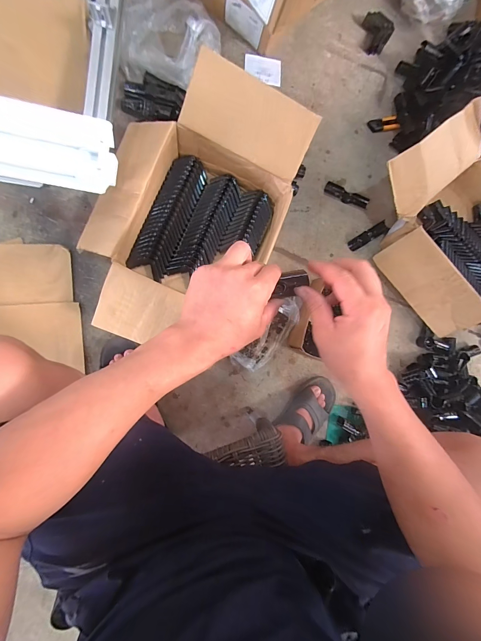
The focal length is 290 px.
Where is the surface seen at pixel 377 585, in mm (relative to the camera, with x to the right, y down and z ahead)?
(188, 361, 391)

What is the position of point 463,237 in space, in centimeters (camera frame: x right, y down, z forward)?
(59.5, -22.2, 76.3)

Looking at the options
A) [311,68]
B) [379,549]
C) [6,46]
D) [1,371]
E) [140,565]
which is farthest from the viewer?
[311,68]

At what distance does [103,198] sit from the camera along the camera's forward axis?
0.610 meters

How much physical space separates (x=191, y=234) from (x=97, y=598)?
639 mm

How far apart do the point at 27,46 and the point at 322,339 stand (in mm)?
851

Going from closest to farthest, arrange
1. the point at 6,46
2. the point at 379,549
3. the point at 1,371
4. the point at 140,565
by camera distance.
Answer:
the point at 1,371, the point at 140,565, the point at 379,549, the point at 6,46

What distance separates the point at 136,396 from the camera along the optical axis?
0.893 ft

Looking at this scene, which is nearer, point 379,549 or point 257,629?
point 257,629

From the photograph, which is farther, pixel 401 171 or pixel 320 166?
pixel 320 166

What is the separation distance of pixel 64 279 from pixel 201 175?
404 millimetres

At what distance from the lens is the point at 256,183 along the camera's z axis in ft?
2.282

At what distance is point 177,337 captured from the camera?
289 millimetres

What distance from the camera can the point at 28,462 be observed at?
0.237 m

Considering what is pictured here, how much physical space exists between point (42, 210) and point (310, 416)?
80.7 cm

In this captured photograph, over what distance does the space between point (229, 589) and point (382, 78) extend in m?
1.183

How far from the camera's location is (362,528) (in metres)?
0.406

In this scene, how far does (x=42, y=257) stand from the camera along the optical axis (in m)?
0.673

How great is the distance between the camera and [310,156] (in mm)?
778

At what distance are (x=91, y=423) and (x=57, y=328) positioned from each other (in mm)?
492

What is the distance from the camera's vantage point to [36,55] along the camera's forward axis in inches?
23.90

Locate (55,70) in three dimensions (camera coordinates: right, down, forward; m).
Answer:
(-0.404, -0.547, 0.625)
